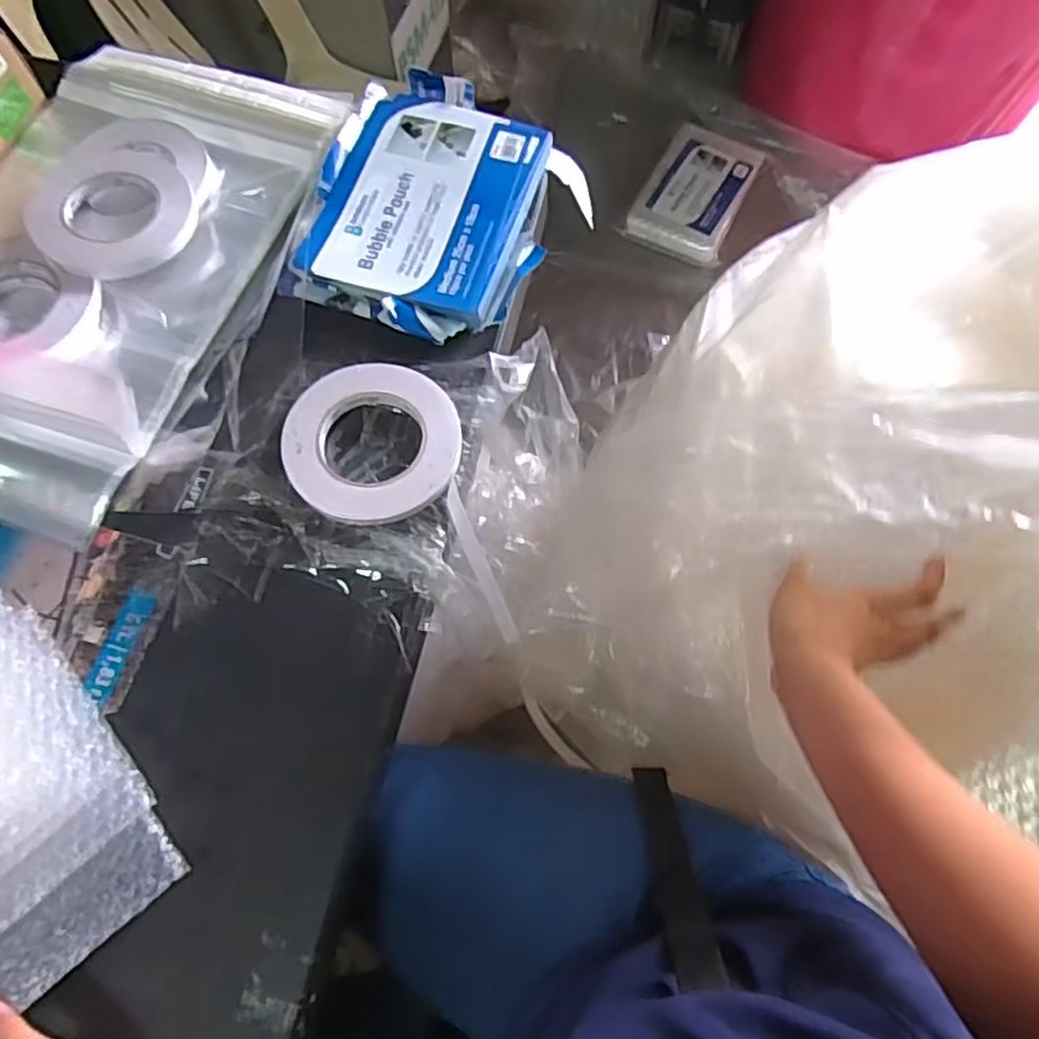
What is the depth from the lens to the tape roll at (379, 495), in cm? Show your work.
Opposite edges: (279, 444), (462, 443)
Physical size parallel to the image plane ≈ 13.8 cm
Size in pixels = sqrt((462 - 279)^2 + (444 - 443)^2) = 183 px
Focal length ≈ 720 px
Depth = focal length * physical size / size in pixels = 720 * 13.8 / 183 = 54.3 cm
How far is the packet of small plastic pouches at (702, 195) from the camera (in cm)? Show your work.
Opposite edges: (720, 134), (664, 253)
Physical size parallel to the image plane ≈ 27.5 cm
Size in pixels = sqrt((720 - 664)^2 + (253 - 134)^2) = 132 px
Depth = focal length * physical size / size in pixels = 720 * 27.5 / 132 = 150.0 cm
